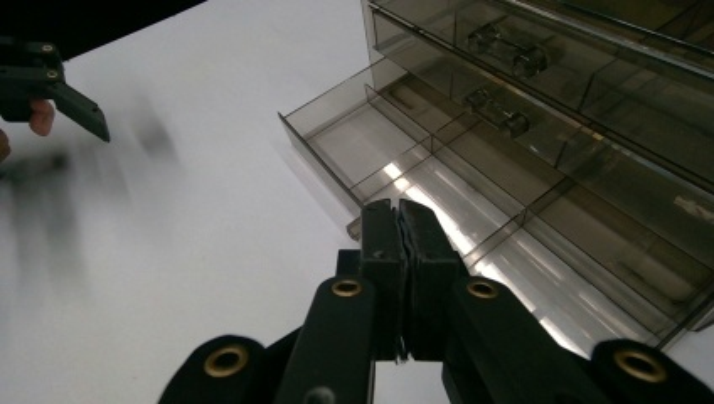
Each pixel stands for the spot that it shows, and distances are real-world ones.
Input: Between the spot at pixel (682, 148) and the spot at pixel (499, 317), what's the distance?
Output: 11.0 cm
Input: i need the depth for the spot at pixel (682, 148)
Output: 12.1 cm
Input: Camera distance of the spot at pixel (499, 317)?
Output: 6.1 cm
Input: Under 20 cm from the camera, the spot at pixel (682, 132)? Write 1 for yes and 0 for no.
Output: 1
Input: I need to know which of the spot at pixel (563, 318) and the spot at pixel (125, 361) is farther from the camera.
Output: the spot at pixel (125, 361)
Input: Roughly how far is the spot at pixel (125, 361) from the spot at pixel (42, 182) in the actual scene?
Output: 19.5 cm
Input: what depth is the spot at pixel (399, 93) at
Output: 27.6 cm
